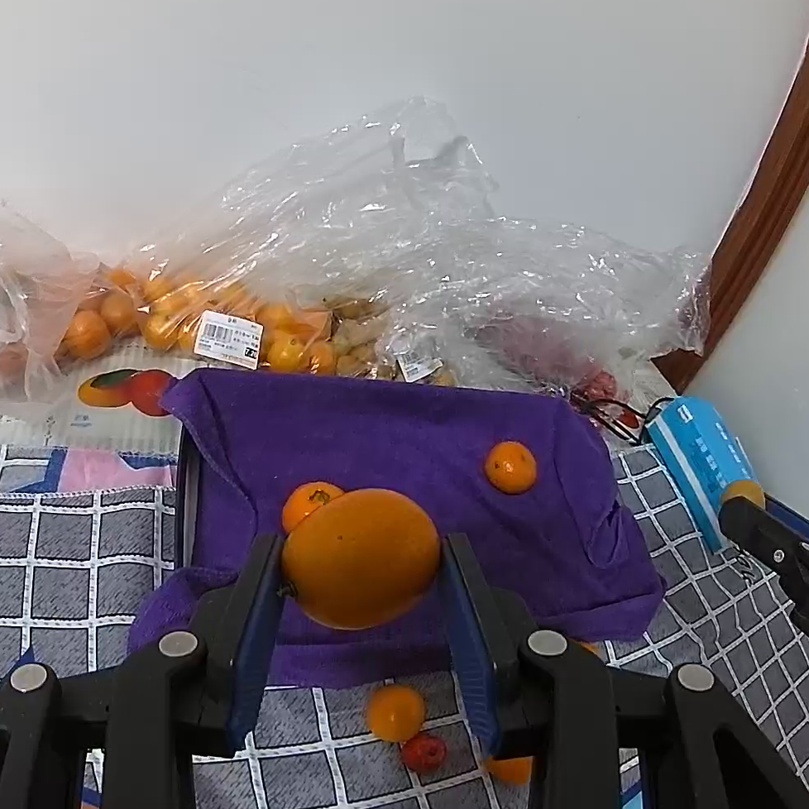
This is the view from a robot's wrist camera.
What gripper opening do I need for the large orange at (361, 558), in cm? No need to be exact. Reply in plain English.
About 3 cm across.
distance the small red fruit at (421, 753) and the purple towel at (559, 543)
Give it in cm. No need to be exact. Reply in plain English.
Somewhere around 20 cm.
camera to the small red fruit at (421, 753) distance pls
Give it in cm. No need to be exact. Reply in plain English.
Roughly 22 cm.
